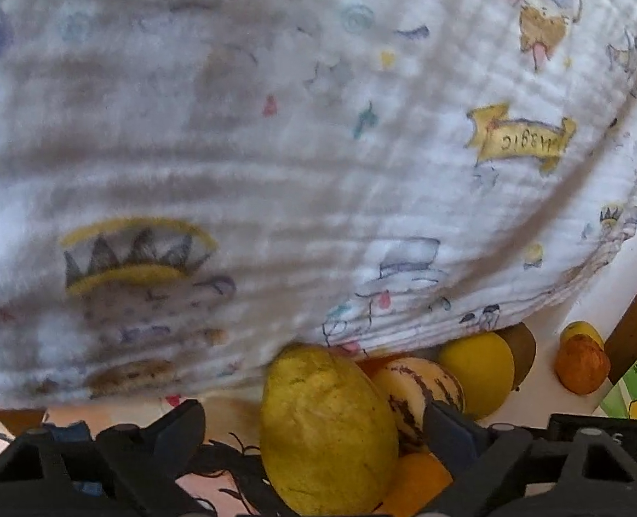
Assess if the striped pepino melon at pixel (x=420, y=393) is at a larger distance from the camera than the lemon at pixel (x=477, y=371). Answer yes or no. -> No
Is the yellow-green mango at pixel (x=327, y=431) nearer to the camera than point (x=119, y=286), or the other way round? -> Point (x=119, y=286)
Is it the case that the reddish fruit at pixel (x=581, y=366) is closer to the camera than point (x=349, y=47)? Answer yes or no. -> No
